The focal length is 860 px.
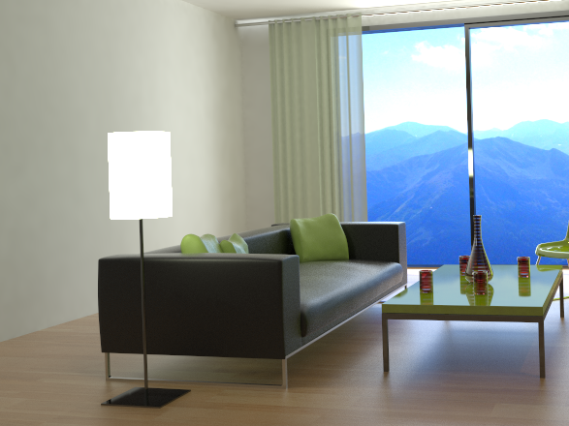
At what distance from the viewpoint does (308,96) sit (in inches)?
346

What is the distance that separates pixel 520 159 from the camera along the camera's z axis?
14.2m

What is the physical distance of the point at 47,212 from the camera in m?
6.15

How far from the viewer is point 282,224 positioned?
6.64 metres

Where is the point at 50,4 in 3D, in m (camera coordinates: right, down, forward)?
(-1.65, -1.48, 6.18)

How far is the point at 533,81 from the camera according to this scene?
1400 cm

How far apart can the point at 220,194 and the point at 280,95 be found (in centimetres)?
121

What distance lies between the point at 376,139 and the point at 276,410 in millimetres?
11066

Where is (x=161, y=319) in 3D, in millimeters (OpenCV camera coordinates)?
(-606, 529, 4368)

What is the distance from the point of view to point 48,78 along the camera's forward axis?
6.17m

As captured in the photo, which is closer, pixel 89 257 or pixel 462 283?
pixel 462 283

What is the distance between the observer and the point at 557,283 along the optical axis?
5168 millimetres

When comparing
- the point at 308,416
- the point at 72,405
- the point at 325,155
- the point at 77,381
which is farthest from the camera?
the point at 325,155

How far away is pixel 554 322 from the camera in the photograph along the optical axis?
5.47 meters

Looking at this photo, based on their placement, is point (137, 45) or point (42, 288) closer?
point (42, 288)

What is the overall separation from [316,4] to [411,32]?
21.5ft

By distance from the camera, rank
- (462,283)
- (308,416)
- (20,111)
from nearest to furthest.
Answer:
1. (308,416)
2. (462,283)
3. (20,111)

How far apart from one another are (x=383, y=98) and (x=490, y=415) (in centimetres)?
1135

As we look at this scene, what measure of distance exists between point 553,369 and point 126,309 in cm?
217

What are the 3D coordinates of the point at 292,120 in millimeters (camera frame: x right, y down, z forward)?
(82, -961, 8909)

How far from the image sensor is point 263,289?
416 cm

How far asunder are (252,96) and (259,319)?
5292mm
